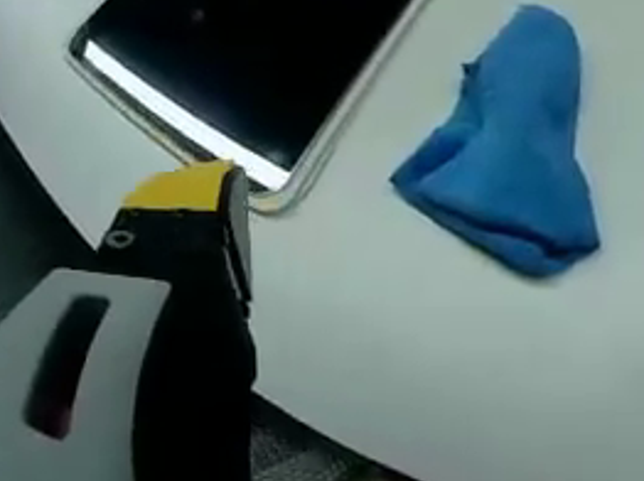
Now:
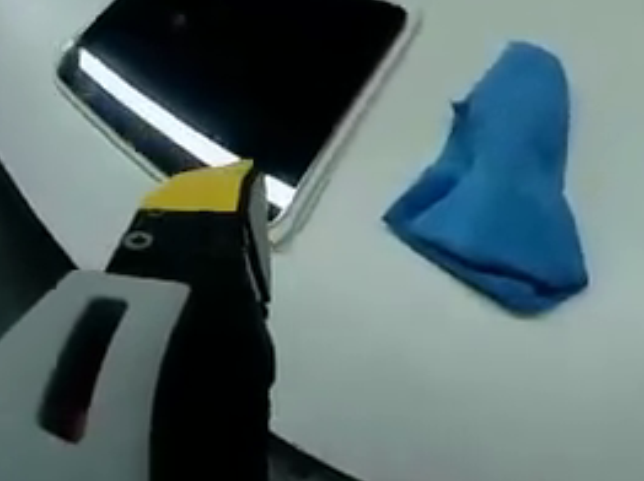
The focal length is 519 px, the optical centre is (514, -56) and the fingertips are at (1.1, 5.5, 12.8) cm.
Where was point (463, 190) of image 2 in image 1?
[472, 150]
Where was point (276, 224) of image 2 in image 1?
[278, 193]
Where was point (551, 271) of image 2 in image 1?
[562, 232]
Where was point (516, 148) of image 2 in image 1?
[528, 107]
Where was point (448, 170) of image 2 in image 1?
[457, 131]
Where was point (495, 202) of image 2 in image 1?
[506, 161]
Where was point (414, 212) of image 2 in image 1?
[421, 173]
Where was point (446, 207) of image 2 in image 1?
[454, 167]
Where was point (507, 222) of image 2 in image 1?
[518, 181]
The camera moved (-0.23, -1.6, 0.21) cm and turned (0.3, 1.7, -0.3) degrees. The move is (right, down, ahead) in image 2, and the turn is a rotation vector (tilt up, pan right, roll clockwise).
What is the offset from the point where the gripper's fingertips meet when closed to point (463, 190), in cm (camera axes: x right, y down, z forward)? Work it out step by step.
In image 1: (472, 150)
Lens distortion: too large to triangulate
Estimated depth ~ 19.5 cm
Right of the camera ~ -2.1 cm
Down from the camera ~ 10.1 cm
From the fingertips = (right, down, depth) - fingertips = (-2.1, 10.1, 19.5) - (1.1, 5.5, 12.8) = (-3.2, 4.6, 6.7) cm
Is that point where the fingertips would close? no
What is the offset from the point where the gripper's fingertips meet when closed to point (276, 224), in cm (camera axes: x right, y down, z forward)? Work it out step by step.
In image 1: (278, 193)
Lens distortion: too large to triangulate
Estimated depth ~ 18.4 cm
Right of the camera ~ -10.3 cm
Down from the camera ~ 12.2 cm
From the fingertips = (right, down, depth) - fingertips = (-10.3, 12.2, 18.4) - (1.1, 5.5, 12.8) = (-11.4, 6.7, 5.6) cm
Is that point where the fingertips would close? no
